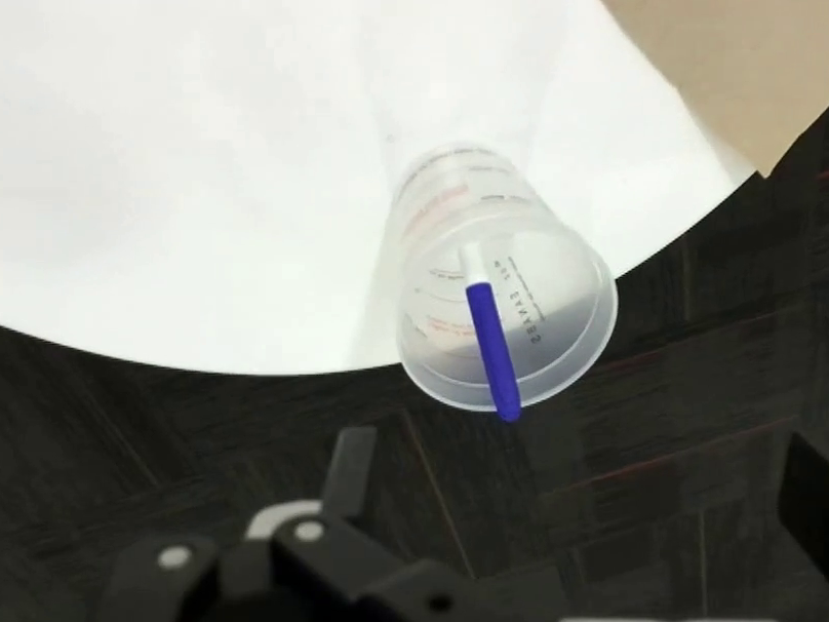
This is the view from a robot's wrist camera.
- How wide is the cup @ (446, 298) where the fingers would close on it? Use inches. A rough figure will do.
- Around 3 in, I'd say.
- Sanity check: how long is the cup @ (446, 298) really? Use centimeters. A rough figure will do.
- 12 cm.
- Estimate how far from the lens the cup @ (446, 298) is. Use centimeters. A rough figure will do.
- That's 33 cm.
